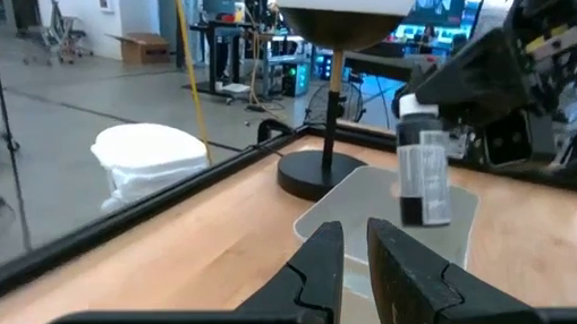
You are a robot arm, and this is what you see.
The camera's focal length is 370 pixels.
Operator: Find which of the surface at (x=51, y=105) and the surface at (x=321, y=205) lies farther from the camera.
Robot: The surface at (x=51, y=105)
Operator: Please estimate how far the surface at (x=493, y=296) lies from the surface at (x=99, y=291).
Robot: About 35 cm
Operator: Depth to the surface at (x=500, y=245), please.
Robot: About 43 cm
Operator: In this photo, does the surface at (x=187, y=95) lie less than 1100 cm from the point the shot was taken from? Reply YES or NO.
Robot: YES
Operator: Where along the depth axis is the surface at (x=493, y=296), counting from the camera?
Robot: About 6 cm
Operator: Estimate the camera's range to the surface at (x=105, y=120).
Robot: About 361 cm
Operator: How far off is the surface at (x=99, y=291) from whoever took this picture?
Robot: About 33 cm
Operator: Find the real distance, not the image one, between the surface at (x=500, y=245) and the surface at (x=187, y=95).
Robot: About 455 cm
